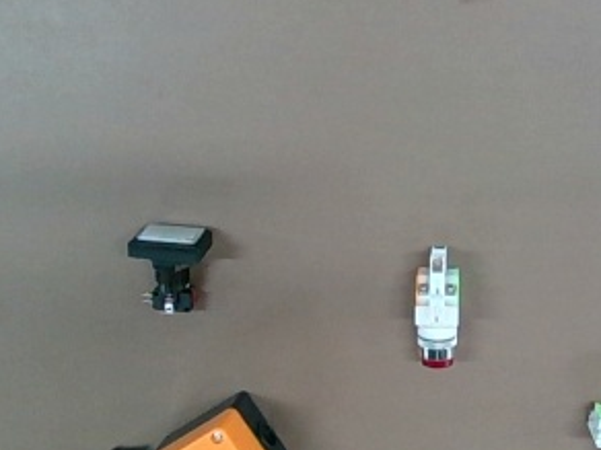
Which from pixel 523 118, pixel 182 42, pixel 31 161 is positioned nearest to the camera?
pixel 523 118

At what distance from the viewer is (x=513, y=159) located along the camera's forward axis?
549 mm

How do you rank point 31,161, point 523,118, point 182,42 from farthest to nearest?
point 31,161 > point 182,42 > point 523,118

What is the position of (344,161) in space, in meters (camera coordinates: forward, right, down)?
(0.573, 0.032, -0.046)

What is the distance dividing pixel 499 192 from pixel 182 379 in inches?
10.84

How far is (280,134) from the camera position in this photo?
0.578 m

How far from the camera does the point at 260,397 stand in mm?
624

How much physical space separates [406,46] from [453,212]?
123 millimetres

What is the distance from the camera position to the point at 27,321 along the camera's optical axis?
645 millimetres

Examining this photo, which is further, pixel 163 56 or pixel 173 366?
pixel 173 366

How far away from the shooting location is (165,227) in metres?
0.601

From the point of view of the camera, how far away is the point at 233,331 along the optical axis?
616mm

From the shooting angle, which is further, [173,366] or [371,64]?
[173,366]

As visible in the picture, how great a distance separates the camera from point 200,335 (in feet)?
2.040

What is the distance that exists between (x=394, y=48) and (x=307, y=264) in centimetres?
16.9

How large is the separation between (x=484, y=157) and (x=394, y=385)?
0.603ft

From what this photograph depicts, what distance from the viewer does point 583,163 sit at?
540 millimetres

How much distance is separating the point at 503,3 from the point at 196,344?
1.100 feet

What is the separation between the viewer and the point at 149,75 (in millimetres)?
587

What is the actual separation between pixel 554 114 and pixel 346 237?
0.569 feet

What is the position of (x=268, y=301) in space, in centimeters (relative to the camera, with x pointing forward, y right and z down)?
(60.6, -2.1, 5.5)

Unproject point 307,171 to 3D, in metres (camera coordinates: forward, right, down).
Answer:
(0.580, 0.006, -0.039)

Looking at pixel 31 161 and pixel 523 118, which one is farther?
pixel 31 161
